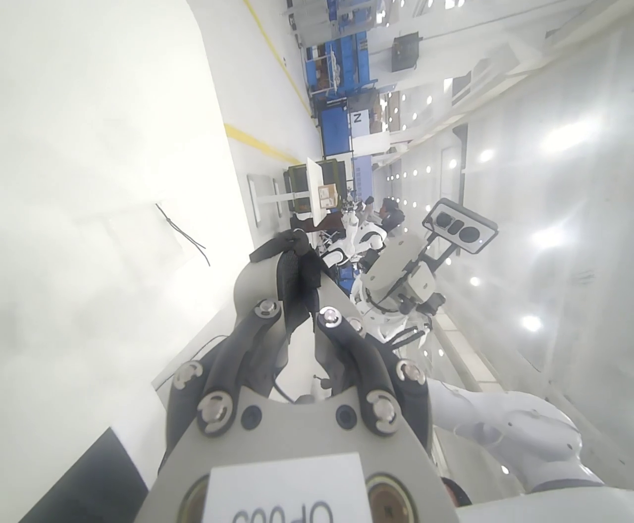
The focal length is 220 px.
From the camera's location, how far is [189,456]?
54mm

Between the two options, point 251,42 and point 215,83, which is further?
point 251,42

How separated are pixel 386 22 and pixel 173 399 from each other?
606.3 cm

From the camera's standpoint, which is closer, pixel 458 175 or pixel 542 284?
pixel 542 284

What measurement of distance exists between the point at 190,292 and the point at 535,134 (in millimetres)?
5664

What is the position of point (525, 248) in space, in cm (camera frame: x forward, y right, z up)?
(396.5, 395.5, 20.5)

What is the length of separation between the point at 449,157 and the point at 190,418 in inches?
274.12

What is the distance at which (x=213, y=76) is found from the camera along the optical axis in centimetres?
165.0

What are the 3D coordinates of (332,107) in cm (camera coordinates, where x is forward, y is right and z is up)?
(519.5, 64.1, 358.6)

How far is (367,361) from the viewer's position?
0.07 meters

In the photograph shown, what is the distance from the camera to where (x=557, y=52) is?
11.227 feet

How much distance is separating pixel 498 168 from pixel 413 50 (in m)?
2.73

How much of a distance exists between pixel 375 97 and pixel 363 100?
0.27 m

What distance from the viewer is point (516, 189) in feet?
13.24

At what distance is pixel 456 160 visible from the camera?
17.202ft

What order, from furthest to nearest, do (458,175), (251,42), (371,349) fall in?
(458,175), (251,42), (371,349)

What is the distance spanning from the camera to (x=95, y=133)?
257 millimetres

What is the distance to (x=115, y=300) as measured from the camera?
0.27 metres

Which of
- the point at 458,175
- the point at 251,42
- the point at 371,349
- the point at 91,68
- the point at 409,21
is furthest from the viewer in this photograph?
the point at 458,175

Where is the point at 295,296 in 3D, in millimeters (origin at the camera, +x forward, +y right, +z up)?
(123, -5, -21)

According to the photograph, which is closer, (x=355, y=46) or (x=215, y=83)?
(x=215, y=83)

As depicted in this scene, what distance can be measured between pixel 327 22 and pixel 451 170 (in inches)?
159.82

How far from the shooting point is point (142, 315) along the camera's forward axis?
0.976 ft
